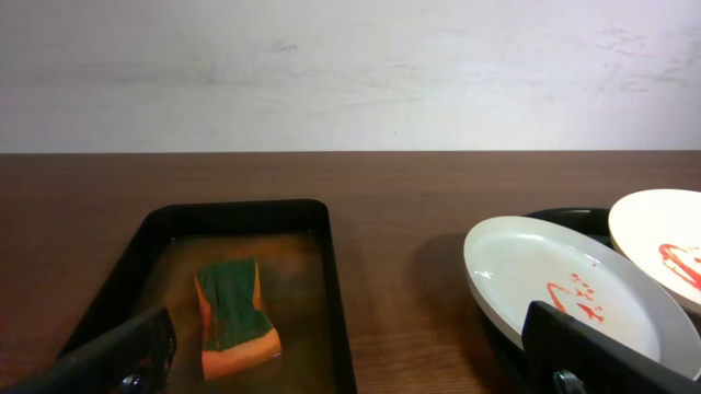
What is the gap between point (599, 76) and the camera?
603 millimetres

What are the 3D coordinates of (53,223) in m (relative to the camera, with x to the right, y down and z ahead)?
(-0.352, 0.030, 0.414)

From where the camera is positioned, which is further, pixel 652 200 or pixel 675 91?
pixel 675 91

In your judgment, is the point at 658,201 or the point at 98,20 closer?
the point at 658,201

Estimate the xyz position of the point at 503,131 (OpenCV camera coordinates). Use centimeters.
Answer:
(27.2, -11.9, 63.9)

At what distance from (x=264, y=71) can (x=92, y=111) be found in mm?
277

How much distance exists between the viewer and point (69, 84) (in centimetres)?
52.7

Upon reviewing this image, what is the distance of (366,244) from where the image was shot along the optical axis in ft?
1.320

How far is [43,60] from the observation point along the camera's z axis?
0.507 m

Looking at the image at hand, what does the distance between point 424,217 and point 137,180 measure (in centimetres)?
41.2

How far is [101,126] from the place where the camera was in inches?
22.16

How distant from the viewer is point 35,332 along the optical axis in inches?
11.29

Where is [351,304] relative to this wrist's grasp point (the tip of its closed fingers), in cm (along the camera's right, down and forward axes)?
(0.0, 6.4, 22.9)

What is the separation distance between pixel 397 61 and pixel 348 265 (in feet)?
1.147

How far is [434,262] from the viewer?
0.380 m

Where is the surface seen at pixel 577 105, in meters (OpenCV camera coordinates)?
(0.402, -0.165, 0.627)

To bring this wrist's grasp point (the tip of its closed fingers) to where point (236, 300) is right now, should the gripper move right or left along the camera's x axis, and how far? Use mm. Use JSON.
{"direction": "left", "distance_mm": 91}

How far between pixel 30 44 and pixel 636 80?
95.7 centimetres

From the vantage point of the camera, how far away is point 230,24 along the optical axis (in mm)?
510

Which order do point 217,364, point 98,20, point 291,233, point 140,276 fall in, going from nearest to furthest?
point 217,364 < point 140,276 < point 291,233 < point 98,20

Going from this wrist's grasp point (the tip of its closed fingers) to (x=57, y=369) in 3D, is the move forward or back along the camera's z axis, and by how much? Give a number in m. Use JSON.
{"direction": "back", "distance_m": 0.034}

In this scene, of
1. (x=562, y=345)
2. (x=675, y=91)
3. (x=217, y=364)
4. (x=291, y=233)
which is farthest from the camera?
(x=675, y=91)

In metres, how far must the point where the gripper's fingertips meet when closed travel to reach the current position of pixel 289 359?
0.204

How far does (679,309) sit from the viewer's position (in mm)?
297

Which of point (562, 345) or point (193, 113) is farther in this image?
point (193, 113)

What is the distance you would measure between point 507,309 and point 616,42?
1.779ft

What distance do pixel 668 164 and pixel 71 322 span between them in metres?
0.888
